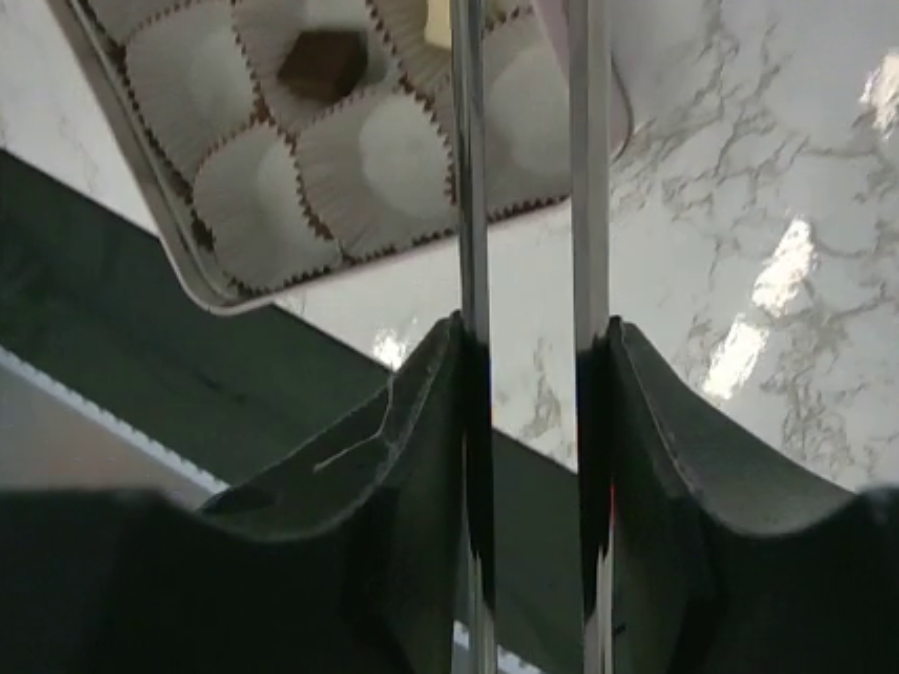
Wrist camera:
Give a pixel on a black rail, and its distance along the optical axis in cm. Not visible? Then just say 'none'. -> column 7, row 288, 43.5 cm
